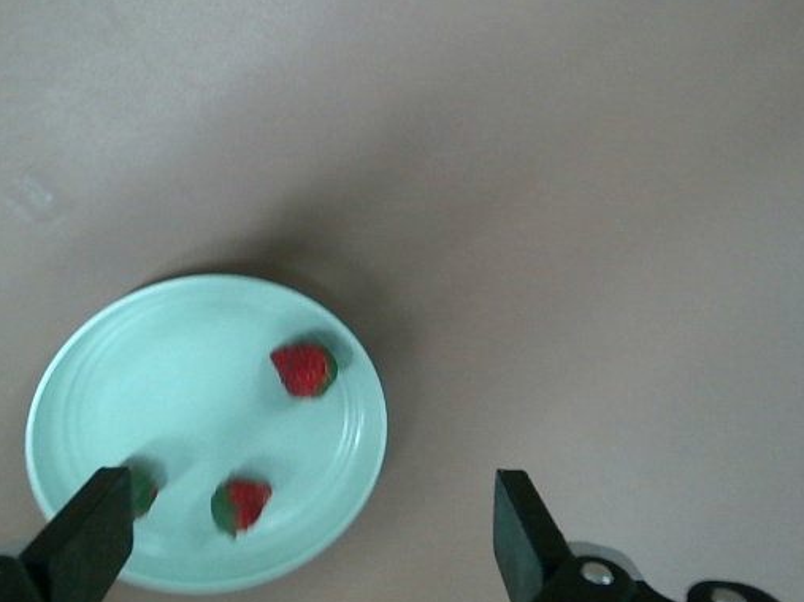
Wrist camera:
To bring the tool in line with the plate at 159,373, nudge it left.
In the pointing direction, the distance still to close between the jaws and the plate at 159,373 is 0.185 m.
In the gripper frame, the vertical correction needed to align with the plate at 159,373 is 0.024 m down.
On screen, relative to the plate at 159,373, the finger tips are lower.
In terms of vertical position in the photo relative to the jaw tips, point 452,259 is further up.
